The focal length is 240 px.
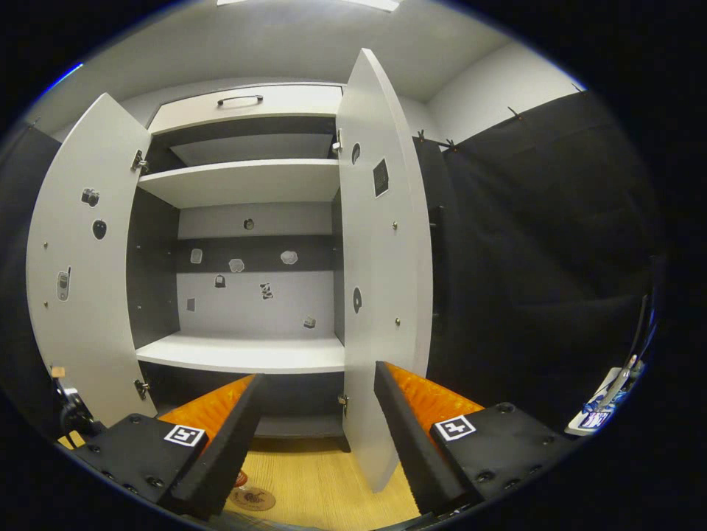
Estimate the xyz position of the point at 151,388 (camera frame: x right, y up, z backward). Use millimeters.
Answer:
(-504, -368, -355)

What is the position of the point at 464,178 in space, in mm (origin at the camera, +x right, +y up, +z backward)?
(605, 515, -1072)

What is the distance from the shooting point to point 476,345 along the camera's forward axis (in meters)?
0.988

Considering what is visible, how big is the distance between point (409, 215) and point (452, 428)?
0.189m

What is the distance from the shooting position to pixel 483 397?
878mm

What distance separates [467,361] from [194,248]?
1323 mm

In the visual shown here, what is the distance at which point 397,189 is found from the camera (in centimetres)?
23.0

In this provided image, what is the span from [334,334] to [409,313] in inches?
22.54

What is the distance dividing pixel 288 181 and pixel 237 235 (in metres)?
0.280

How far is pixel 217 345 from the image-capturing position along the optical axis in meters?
0.531

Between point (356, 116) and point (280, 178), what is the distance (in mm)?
272

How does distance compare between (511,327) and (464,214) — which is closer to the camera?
(511,327)

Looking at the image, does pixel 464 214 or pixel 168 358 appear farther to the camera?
pixel 464 214

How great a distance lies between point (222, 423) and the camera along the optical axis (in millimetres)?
71

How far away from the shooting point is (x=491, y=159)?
913 mm

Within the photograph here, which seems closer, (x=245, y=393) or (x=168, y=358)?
(x=245, y=393)

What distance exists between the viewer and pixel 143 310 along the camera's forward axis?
41.7 cm

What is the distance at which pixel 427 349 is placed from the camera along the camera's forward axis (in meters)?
0.197

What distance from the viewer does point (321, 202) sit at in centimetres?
74.9

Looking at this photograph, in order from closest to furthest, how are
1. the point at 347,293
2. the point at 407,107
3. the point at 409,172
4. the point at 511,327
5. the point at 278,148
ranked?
the point at 409,172, the point at 347,293, the point at 278,148, the point at 511,327, the point at 407,107

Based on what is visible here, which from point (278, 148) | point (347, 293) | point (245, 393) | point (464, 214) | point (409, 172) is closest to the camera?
point (245, 393)

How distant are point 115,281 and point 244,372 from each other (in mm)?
366

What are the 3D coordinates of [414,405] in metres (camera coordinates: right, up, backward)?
(0.034, -0.078, -0.096)
